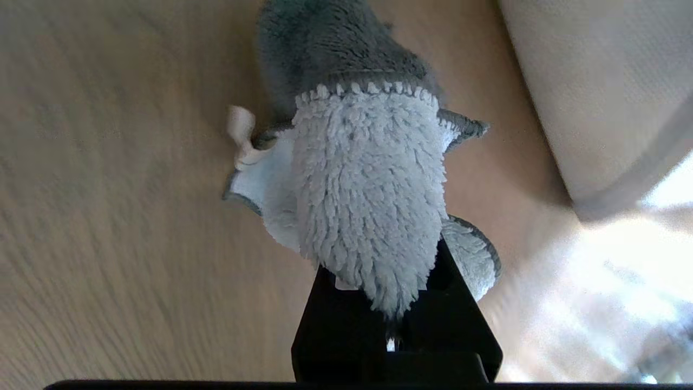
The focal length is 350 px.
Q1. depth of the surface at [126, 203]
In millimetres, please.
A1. 217 millimetres

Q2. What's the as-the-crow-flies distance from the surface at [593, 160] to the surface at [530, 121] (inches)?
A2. 2.5 inches

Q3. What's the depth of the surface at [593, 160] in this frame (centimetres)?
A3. 30.6 centimetres

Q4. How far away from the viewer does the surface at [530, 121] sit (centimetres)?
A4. 33.5 centimetres

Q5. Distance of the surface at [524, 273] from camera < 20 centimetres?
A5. no

